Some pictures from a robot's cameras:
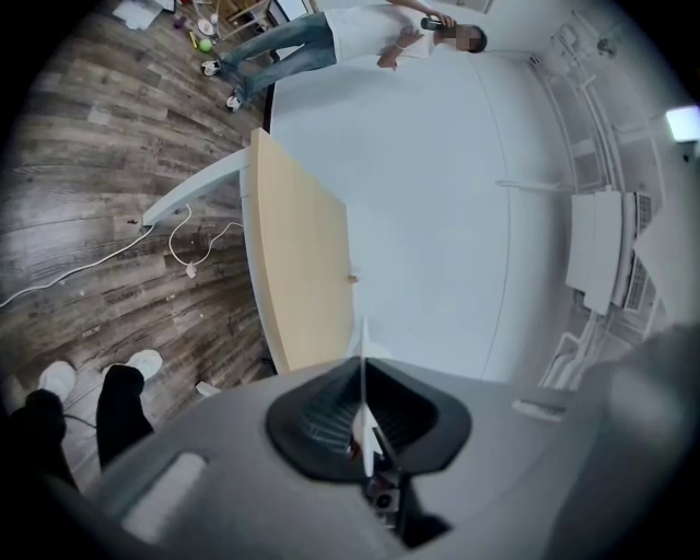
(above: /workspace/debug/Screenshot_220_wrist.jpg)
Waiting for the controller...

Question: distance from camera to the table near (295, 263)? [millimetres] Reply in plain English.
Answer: Maybe 470 mm.

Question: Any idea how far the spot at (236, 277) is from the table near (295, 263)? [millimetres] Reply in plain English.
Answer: Roughly 897 mm in a straight line.

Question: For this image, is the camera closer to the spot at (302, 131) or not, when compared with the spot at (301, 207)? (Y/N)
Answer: N

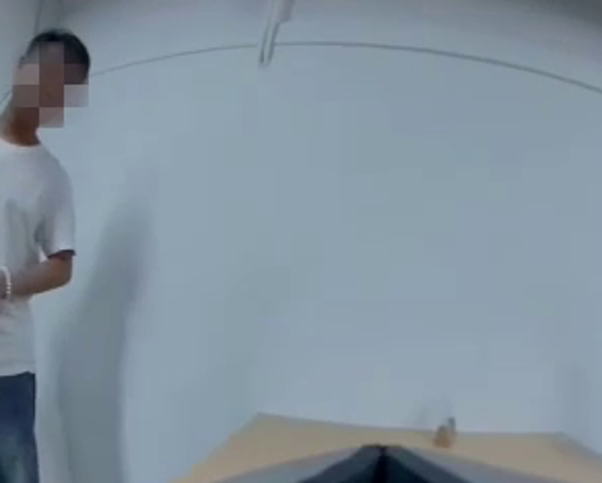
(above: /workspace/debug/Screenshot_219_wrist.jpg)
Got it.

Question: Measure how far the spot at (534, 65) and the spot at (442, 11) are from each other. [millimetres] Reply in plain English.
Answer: 483 mm

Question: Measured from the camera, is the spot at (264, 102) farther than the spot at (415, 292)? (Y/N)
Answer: Y

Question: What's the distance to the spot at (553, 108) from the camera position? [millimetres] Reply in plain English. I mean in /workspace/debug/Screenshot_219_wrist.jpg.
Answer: It's roughly 985 mm from the lens.

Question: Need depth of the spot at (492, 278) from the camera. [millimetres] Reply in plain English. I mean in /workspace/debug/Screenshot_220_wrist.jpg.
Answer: 1233 mm, roughly.

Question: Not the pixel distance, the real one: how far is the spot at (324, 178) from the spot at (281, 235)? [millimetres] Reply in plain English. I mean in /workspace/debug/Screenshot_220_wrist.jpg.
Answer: Straight line: 1069 mm.

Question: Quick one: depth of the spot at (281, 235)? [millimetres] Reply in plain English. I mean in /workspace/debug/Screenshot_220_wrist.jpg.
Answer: It's 395 mm away.

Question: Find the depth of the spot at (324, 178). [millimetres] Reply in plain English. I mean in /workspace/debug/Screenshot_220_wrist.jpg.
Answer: Roughly 1201 mm from the viewpoint.

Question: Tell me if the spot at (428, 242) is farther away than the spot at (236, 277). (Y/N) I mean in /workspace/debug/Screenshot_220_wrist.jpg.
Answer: Y

